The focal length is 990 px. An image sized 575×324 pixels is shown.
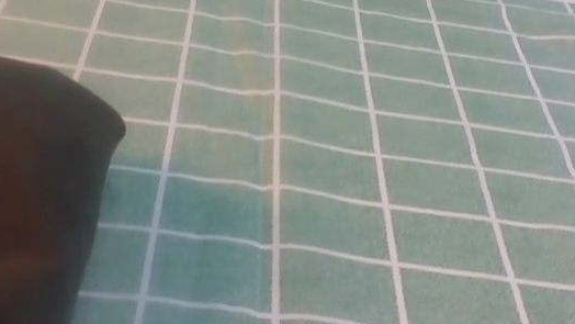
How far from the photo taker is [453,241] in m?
0.403

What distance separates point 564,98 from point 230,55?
0.178 m

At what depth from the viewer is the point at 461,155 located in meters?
0.461

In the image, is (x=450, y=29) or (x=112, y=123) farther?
(x=450, y=29)

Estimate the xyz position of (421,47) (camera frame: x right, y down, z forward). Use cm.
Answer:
(7.4, -6.3, 54.8)

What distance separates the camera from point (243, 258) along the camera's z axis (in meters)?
0.373

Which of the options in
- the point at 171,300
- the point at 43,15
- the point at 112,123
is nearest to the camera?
the point at 171,300

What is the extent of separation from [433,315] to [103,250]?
0.123 m

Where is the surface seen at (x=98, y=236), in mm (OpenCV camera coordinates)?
(-70, 28, 371)

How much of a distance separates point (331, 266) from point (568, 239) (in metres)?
0.110

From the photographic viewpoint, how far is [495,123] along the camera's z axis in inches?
19.30

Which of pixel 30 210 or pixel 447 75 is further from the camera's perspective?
pixel 447 75

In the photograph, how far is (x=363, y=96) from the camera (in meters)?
0.493

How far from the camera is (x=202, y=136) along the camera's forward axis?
0.439 m

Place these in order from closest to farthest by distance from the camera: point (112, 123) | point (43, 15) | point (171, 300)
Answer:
point (171, 300), point (112, 123), point (43, 15)

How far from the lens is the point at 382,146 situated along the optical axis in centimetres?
45.5

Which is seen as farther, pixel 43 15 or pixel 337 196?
pixel 43 15

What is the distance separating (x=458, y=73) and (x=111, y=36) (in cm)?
18.3

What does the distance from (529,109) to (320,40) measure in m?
0.116

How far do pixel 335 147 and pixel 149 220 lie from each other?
0.103 metres

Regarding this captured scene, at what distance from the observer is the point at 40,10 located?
1.689 ft

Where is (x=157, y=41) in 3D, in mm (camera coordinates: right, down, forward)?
(-66, -61, 507)

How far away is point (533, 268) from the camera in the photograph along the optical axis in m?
0.397
